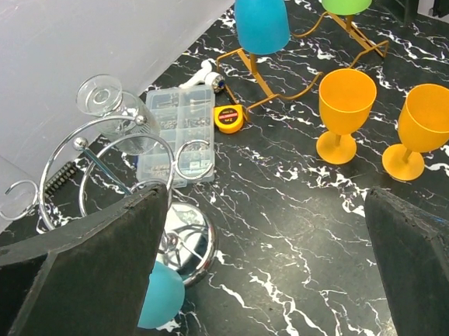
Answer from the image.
Q: Depth of the tape measure at x=228, y=114 from the viewer?
A: Somewhere near 66cm.
Q: the tape measure at x=228, y=114 broader than 2.8cm
Yes or no?
A: yes
